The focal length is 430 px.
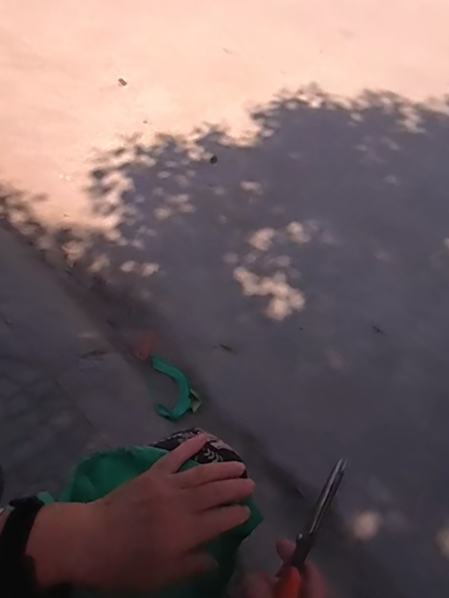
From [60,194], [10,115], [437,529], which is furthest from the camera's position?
[10,115]

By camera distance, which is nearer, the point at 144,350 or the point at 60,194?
the point at 144,350

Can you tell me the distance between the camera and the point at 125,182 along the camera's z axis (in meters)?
1.47

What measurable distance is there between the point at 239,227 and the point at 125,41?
4.086ft

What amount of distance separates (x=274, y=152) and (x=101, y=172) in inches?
24.94

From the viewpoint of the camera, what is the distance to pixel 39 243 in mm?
1286

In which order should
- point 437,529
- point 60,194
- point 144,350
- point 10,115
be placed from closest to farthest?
point 437,529 → point 144,350 → point 60,194 → point 10,115

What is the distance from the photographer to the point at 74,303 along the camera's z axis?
116.3cm

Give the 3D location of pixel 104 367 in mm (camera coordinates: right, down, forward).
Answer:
(-293, 167, 1028)

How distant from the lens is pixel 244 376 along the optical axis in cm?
114.3

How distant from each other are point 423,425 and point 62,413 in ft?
2.84

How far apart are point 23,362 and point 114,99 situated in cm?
117.8

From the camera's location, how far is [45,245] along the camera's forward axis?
128.7cm

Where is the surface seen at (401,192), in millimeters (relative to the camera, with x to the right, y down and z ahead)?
(632, -380, 1545)

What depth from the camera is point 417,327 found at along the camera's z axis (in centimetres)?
124.2

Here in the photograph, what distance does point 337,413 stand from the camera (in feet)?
3.59

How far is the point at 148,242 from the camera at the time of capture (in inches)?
52.39

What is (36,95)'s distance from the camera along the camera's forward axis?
5.445 ft

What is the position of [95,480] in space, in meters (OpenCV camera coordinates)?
(-0.125, 0.176, 0.407)

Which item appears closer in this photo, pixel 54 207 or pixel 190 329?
pixel 190 329

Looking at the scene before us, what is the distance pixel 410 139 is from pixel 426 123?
0.14 metres

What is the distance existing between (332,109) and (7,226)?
4.377ft

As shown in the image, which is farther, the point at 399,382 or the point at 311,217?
the point at 311,217
